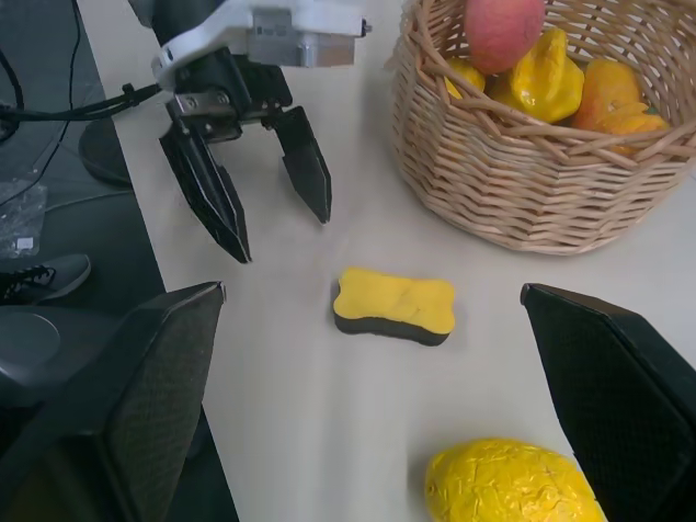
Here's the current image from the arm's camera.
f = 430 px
How far apart are the point at (456, 465) and the point at (623, 99) in real space, point to point, in centimeters? about 27.9 cm
How far apart are the point at (556, 129) and the point at (385, 332) in real space, point to point, in centimeters? about 14.3 cm
How far apart are the point at (273, 82) and the point at (64, 285) in real space, point to point, in centimeters? about 86.8 cm
which of the point at (385, 332) and the point at (556, 129) does the camera see from farther away the point at (385, 332)
Next: the point at (273, 82) or the point at (623, 99), which is closer to the camera? the point at (273, 82)
How far is the point at (64, 285) from where the picture was taken, in centimeters? about 90.0 cm
I'd like the distance from the camera to the point at (107, 354). (Unit: centimeters) about 6.3 cm
If I'm looking through this camera, how far away is the point at (456, 465), in centimeters? about 18.7 cm
